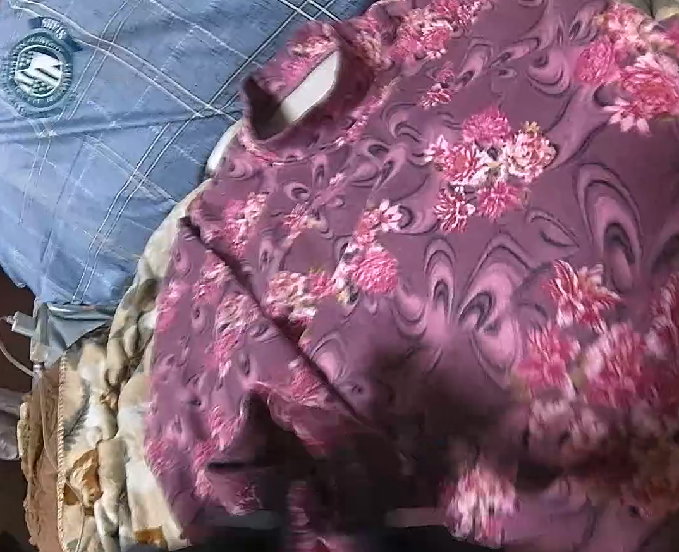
Which of these two is further from the camera: the spot at 95,415, the surface at 425,443? Answer: The spot at 95,415, by depth.
Tell which is farther away: the surface at 155,150 or the surface at 377,255. Answer: The surface at 155,150, I'd say.
If you stretched a string from the surface at 377,255 straight to the surface at 92,233, how long would it be? Answer: About 509 mm apart.
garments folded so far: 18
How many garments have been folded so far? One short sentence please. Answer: 18 garments have been folded so far.
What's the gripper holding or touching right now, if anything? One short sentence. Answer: The dark, blurry shape at the bottom seems to be the gripper over the floral top, but I can't tell if it's touching it.
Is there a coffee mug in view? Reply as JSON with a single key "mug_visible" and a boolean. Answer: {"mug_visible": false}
Give me the range from the camera to the surface at 82,107. Answer: That's 367 mm.
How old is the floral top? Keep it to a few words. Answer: Can't tell from the photo.
